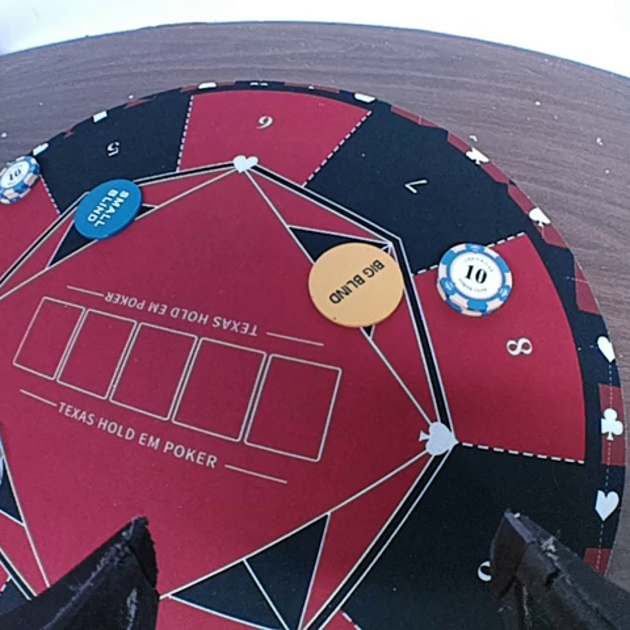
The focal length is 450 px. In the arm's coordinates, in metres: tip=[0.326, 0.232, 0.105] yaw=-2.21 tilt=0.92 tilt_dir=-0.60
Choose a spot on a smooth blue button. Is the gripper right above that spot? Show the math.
Smooth blue button: at (108, 210)
Where the gripper would land: (338, 543)
Offset right in the picture ≈ -0.142 m
Offset up in the picture ≈ 0.187 m
Picture right, in the arm's axes = (cos(yaw), sin(yaw)) = (cos(-2.21), sin(-2.21)) = (-0.597, -0.803)
Picture up, in the arm's axes = (-sin(yaw), cos(yaw)) = (0.803, -0.597)
Move = offset right × picture right + offset up × picture up = -0.142 × (-0.597, -0.803) + 0.187 × (0.803, -0.597) = (0.235, 0.002) m
Goal = tip + move = (0.326, 0.232) + (0.235, 0.002) = (0.561, 0.234) m
Distance to move = √(0.235² + 0.002²) = 0.235 m
Lined up (within 0.02 m)? 0.235 ≥ 0.02, so no
